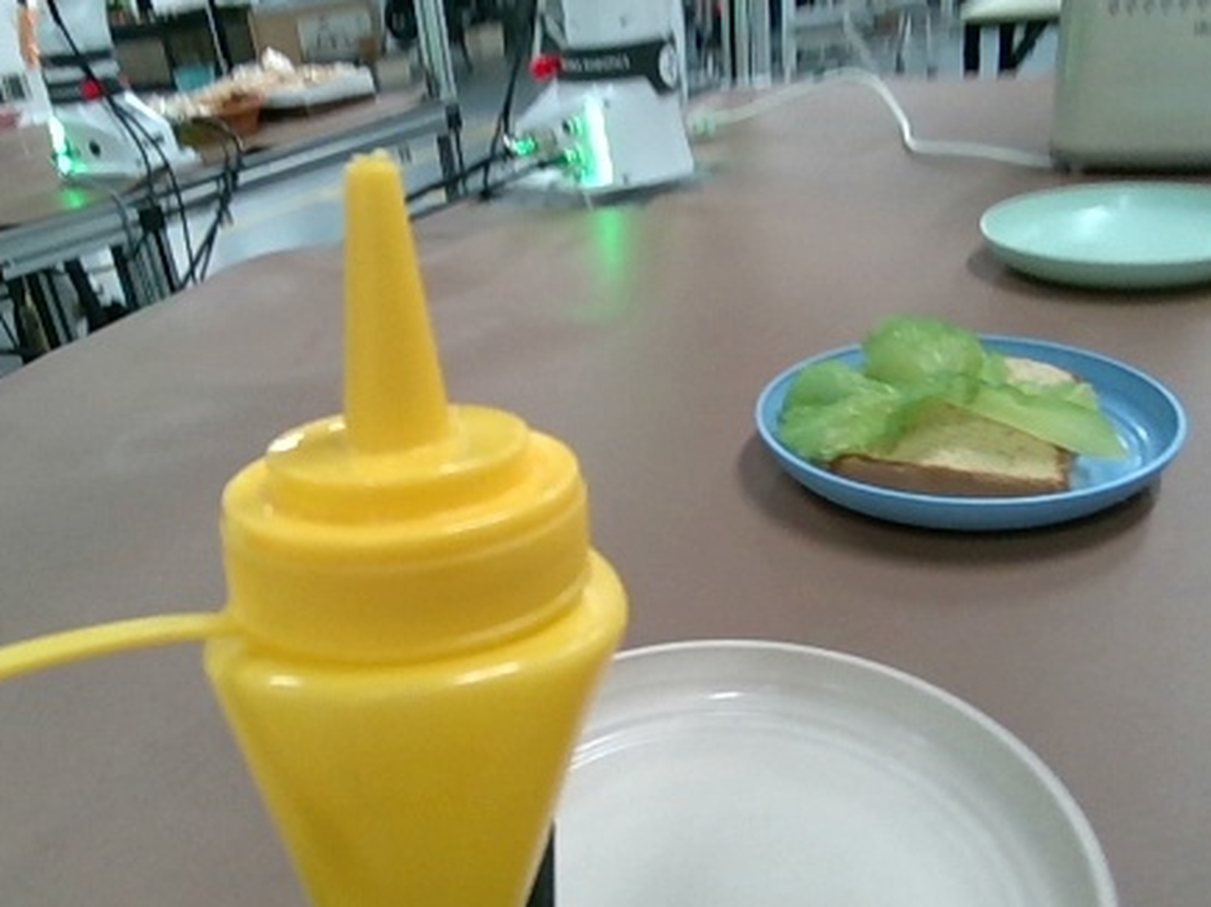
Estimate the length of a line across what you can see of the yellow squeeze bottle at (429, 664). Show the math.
True span: about 3.5 cm
Edges: (230, 609), (583, 708)
Span in the image = sqrt((583 - 230)^2 + (708 - 609)^2) = 367 px
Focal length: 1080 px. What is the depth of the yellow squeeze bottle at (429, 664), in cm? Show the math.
Depth = focal length * true span / span in the image = 1080 * 3.5 / 367 = 10.3 cm
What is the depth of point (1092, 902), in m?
0.272
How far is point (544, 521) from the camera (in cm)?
10.1
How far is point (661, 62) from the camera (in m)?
1.083
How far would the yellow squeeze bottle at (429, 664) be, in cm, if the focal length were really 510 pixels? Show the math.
Depth = focal length * true span / span in the image = 510 * 3.5 / 367 = 4.9 cm
